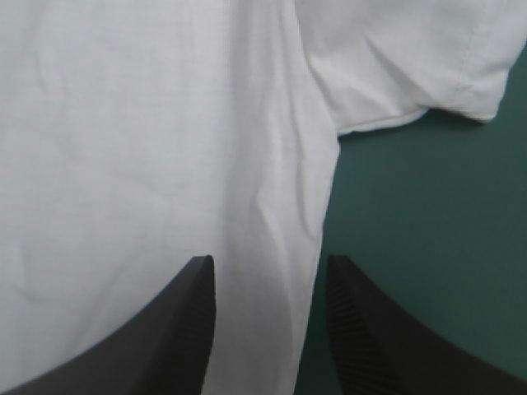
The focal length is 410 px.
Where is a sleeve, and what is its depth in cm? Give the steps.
Pixel: (394, 59)
Edges: (309, 67), (510, 67)
Apparent size = 510 - 309 = 201 px
Actual size ~ 7.3 cm
Distance = focal length * actual size / apparent size = 410 * 7.3 / 201 = 14.9 cm
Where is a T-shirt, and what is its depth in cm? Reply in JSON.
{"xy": [170, 127], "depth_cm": 16.9}
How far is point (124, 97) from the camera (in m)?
0.171
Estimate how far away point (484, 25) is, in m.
0.143
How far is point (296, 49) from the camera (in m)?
0.158
